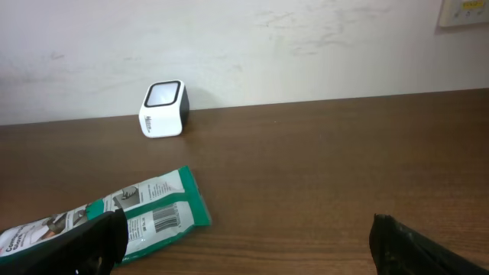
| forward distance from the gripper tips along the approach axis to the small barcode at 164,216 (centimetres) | 17.0 |
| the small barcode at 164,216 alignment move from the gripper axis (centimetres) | left by 9.9, then down by 15.1 |
